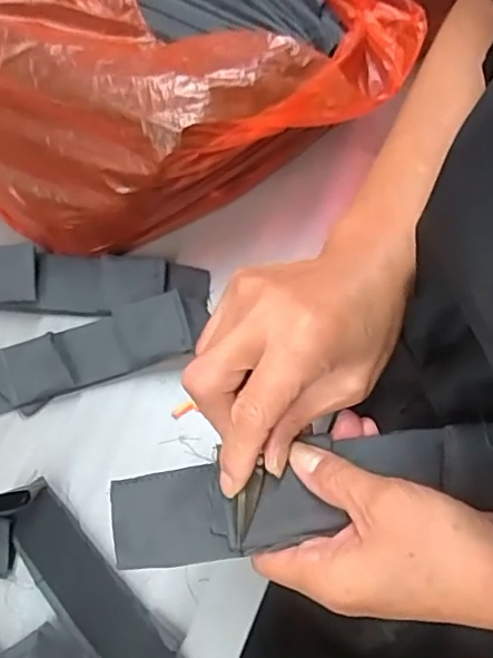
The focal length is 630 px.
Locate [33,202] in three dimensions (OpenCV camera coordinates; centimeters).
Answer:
(-15.3, -8.9, 46.5)

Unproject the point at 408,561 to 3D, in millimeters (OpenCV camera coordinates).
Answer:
(61, 88, 229)

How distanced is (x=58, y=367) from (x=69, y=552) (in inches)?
5.42

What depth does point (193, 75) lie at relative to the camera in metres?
0.40

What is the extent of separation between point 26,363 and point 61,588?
170mm

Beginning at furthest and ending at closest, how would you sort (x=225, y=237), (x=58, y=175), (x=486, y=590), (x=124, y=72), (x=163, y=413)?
(x=225, y=237) > (x=163, y=413) > (x=58, y=175) > (x=124, y=72) > (x=486, y=590)

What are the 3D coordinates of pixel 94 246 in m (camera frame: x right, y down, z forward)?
(-0.119, -0.062, 0.500)

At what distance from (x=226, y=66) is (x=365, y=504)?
0.29 metres

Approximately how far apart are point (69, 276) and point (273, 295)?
29.9cm

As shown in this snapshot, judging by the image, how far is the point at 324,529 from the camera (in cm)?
26.8

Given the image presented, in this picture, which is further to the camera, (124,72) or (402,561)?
(124,72)

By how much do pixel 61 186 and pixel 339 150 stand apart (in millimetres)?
238

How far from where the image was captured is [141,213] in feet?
1.52

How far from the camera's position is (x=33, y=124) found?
0.42 m

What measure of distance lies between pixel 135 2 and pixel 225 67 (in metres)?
0.09

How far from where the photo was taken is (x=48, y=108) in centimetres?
41.4

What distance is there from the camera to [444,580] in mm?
225

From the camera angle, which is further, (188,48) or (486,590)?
(188,48)

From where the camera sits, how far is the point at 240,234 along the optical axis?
1.782 ft

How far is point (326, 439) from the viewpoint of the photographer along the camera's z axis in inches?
11.44

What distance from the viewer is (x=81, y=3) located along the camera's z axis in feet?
1.39

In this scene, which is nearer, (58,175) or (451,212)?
(451,212)

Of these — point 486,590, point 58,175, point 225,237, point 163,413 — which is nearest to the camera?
point 486,590
